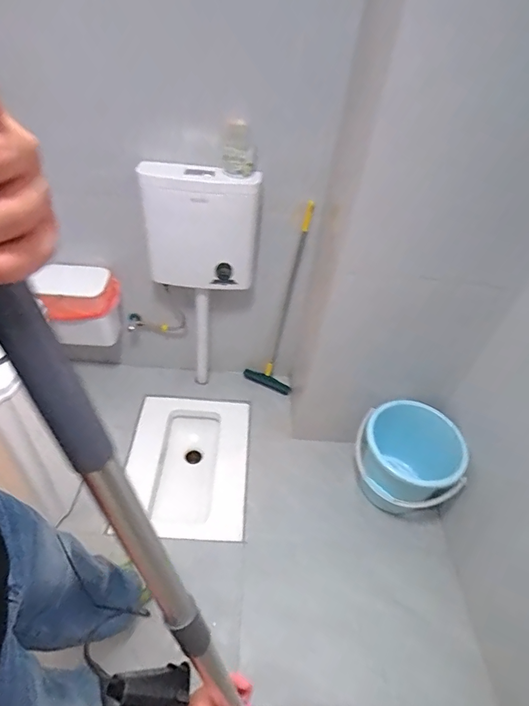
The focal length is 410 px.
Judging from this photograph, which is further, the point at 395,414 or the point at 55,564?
the point at 395,414

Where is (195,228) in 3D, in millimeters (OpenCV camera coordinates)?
(-212, -386, 1266)

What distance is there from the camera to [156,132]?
3.828 feet

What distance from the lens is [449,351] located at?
121.8 cm

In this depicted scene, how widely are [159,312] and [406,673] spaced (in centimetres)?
130.1

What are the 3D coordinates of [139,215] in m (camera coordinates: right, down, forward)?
(-0.388, -0.428, 1.275)

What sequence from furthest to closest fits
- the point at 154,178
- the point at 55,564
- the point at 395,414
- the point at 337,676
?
1. the point at 395,414
2. the point at 154,178
3. the point at 337,676
4. the point at 55,564

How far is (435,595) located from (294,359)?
890 mm

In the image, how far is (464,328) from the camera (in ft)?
3.75

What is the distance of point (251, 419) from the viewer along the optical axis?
1.66 meters

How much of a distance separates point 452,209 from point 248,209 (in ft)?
1.82

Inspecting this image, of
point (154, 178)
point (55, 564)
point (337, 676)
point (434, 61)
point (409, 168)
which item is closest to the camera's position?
point (434, 61)

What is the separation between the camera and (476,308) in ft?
3.53

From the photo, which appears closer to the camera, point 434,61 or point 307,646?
point 434,61

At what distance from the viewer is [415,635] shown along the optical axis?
3.618ft

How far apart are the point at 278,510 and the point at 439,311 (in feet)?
2.84

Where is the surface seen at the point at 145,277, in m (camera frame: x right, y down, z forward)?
(-0.399, -0.254, 1.372)

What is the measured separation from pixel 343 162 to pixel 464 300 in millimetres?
503

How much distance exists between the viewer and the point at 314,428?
170.8 centimetres

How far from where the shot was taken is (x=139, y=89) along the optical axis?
113.3 cm

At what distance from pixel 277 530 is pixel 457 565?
560 mm

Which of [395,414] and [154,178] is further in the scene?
[395,414]

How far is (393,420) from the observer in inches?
57.33
